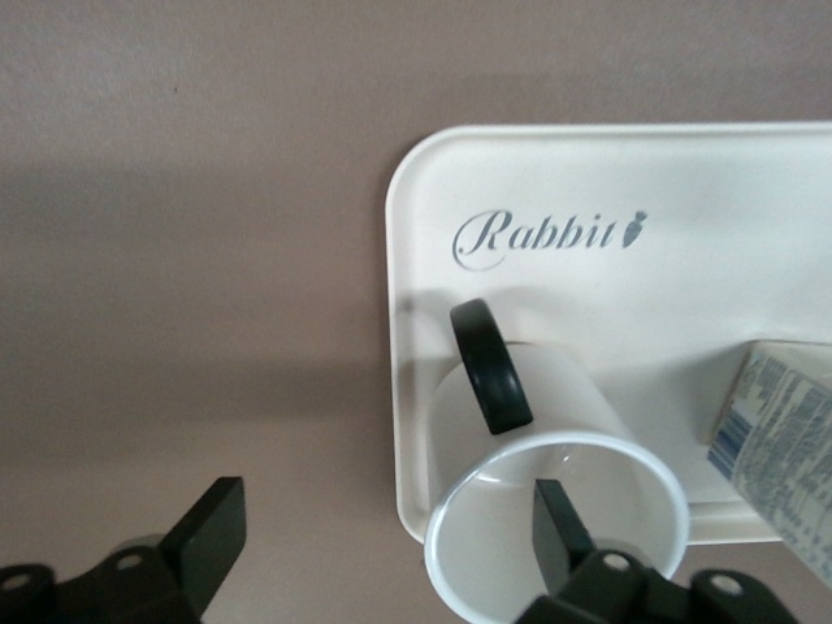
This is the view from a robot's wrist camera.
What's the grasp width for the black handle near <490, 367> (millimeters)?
16mm
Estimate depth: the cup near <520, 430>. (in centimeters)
About 17.2cm.
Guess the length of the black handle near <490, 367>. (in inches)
Estimated 1.9in.
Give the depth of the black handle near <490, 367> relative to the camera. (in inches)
Estimated at 6.7in.
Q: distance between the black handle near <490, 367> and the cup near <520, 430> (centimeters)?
That's roughly 2.4cm.
